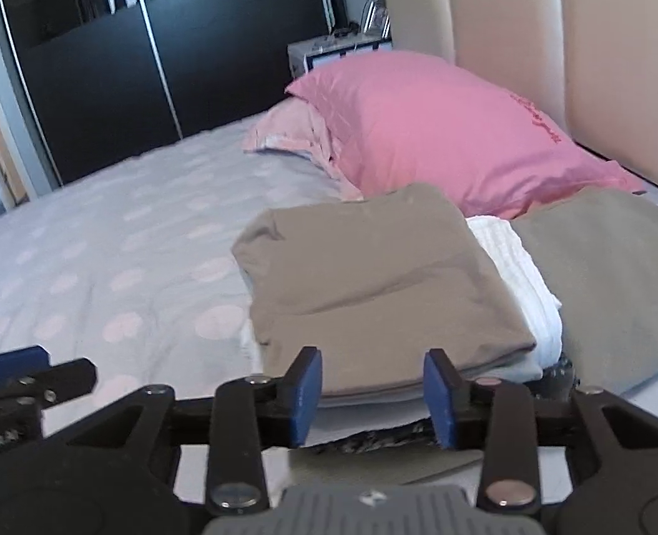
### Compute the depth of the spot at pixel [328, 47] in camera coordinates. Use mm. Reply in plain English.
Along the camera's viewing axis, the spot at pixel [328, 47] is 1639 millimeters out.

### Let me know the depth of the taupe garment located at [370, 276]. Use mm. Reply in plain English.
Looking through the camera, the taupe garment located at [370, 276] is about 388 millimeters away.

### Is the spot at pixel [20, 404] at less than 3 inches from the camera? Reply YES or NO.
NO

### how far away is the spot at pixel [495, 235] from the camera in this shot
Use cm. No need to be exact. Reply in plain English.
Measured from the camera, the spot at pixel [495, 235] is 41 centimeters away.

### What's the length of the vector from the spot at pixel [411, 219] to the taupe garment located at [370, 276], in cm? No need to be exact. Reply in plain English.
Between the spot at pixel [411, 219] and the taupe garment located at [370, 276], the distance is 8 centimeters.

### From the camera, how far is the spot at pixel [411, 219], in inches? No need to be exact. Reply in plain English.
The spot at pixel [411, 219] is at a depth of 17 inches.

